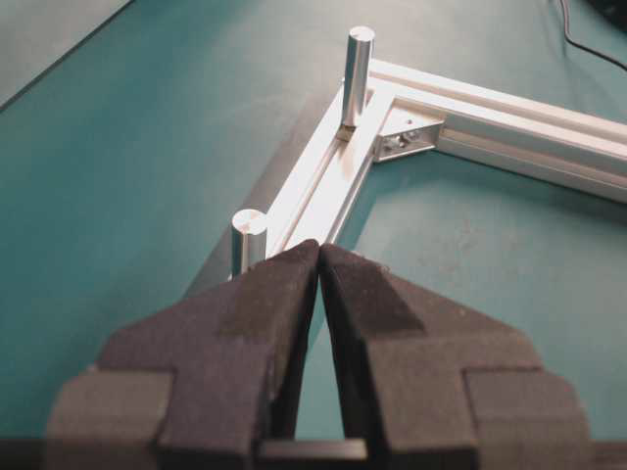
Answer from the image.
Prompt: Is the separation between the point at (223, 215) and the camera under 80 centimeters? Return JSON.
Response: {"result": true}

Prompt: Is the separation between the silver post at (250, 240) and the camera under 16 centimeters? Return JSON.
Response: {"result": false}

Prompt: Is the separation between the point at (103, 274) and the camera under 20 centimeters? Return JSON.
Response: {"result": false}

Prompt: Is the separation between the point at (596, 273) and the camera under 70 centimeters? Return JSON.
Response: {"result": true}

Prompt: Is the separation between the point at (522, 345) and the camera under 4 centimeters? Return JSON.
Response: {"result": false}

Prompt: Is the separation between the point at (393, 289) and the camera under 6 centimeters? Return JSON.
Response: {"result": false}

